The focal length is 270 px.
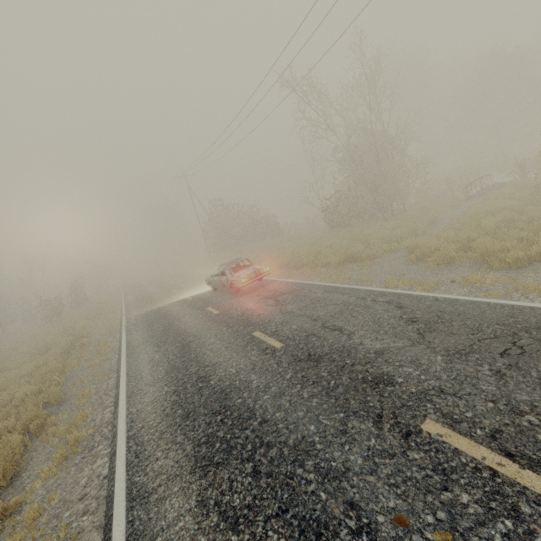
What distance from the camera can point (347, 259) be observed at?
42.5 feet

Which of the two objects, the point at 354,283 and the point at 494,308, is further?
the point at 354,283

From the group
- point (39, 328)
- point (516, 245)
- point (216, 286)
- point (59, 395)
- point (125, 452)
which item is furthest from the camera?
point (39, 328)

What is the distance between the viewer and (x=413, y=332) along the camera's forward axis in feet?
17.2

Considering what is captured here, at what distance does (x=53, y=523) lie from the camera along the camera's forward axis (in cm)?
409

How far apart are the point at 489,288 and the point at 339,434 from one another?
5360 mm

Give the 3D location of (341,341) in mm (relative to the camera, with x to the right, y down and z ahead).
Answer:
(1507, 1507, 5773)

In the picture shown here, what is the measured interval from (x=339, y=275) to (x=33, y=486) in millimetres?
9988

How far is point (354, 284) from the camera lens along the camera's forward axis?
948cm

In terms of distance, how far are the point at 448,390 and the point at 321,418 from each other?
177 cm

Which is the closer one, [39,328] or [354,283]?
[354,283]

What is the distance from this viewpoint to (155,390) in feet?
21.5

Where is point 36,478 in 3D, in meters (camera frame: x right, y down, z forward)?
(-4.51, 4.02, 5.21)

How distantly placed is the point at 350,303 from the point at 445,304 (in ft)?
7.64

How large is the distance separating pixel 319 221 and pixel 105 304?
24939 millimetres

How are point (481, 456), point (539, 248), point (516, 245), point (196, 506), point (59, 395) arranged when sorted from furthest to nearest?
point (59, 395) → point (516, 245) → point (539, 248) → point (196, 506) → point (481, 456)

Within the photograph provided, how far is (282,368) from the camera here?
216 inches

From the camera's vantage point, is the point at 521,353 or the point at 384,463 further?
the point at 521,353

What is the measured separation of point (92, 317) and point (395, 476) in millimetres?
24267

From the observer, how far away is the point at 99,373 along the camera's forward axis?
9.52 meters

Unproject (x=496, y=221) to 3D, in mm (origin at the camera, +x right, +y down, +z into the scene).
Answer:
(8353, -1795, 9992)

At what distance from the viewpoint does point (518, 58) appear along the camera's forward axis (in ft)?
93.1

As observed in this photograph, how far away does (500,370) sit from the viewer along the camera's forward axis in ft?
12.2
